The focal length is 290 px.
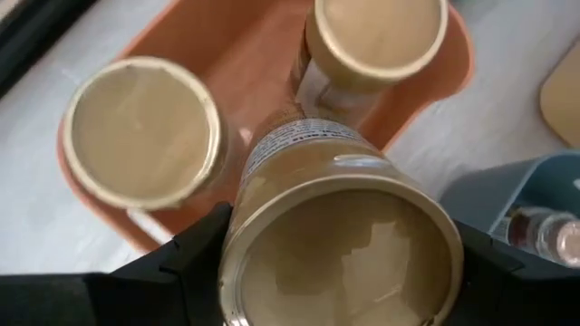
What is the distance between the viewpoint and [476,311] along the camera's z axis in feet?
0.22

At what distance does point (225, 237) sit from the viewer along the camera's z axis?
0.08m

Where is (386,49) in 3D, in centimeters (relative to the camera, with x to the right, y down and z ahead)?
(4.0, -4.9, 12.3)

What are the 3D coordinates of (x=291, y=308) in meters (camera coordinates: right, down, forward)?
(0.000, 0.038, 0.077)

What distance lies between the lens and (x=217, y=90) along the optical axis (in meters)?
0.22

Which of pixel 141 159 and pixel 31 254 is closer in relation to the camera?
pixel 141 159

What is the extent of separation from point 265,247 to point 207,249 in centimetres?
1.4

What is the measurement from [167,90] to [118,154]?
3.0 centimetres

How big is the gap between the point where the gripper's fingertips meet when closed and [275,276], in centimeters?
3.9

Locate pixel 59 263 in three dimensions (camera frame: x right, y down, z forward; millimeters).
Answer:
(-170, 72, 212)

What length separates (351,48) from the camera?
120 mm

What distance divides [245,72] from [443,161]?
0.18 meters

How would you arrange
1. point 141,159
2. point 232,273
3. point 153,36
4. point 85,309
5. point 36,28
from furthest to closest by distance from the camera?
point 36,28
point 153,36
point 141,159
point 232,273
point 85,309

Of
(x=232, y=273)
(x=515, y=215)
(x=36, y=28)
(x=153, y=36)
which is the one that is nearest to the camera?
(x=232, y=273)

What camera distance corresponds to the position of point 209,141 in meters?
0.11

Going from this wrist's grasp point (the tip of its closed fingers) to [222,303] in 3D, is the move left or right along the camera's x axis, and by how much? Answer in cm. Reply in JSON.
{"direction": "left", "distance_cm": 2.7}

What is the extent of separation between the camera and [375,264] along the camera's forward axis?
0.08 m

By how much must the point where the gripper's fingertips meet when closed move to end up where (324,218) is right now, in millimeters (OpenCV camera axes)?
(-2, -6, -37)

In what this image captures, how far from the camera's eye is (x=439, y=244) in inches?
2.74

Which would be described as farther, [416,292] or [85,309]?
[416,292]

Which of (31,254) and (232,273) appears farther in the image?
(31,254)

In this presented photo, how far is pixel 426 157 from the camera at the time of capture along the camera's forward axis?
241 millimetres

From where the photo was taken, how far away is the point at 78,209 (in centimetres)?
21.4

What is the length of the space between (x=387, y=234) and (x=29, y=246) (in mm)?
257

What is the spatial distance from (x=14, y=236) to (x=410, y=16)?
0.29 m

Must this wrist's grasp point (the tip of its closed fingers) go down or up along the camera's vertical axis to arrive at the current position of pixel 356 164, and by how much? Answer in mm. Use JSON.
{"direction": "up", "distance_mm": 19}

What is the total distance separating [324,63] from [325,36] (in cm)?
1.4
